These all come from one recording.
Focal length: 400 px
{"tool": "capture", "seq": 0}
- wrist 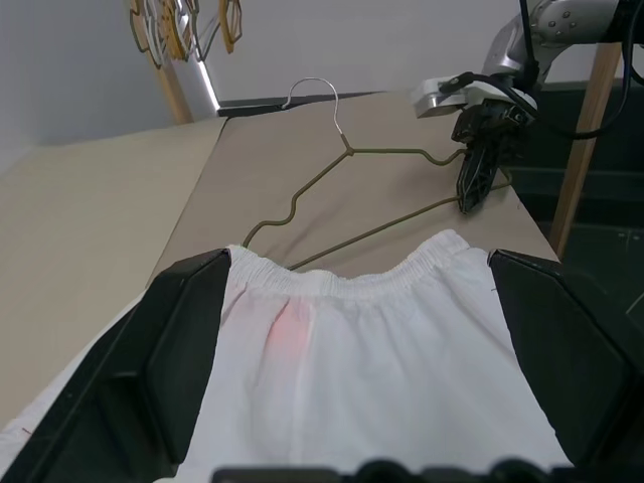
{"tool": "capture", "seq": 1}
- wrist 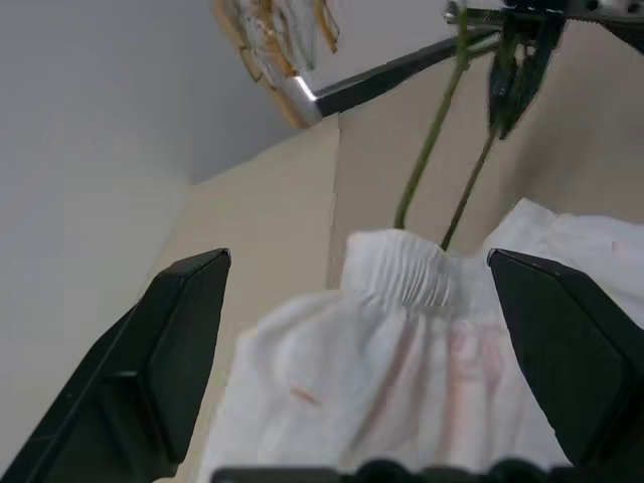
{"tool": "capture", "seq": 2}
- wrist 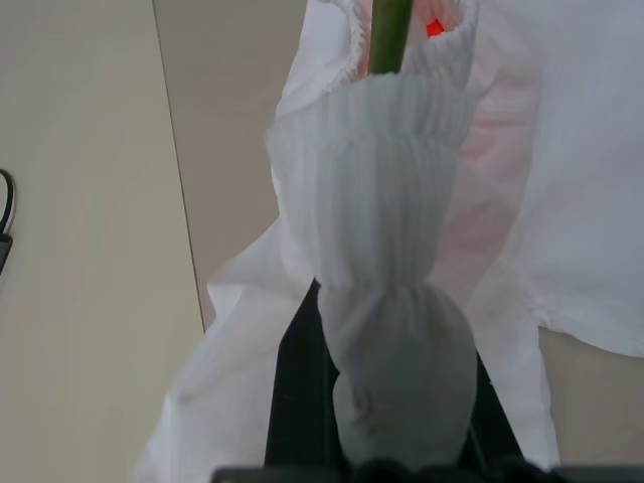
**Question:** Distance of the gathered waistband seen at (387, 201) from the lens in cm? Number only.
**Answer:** 7.6

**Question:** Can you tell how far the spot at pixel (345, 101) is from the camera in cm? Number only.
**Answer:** 7.9

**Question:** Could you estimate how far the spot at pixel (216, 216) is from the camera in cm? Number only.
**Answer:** 27.8

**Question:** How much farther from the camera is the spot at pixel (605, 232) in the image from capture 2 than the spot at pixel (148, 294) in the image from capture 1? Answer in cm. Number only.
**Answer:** 10.6

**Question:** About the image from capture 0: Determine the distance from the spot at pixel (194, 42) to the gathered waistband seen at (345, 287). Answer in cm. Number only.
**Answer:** 49.6

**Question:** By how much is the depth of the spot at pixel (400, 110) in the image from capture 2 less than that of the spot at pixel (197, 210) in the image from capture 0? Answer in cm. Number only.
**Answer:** 45.1

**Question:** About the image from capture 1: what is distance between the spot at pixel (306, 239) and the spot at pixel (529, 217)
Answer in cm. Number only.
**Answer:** 29.1

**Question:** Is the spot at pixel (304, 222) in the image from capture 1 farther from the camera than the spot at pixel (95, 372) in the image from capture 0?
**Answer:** Yes

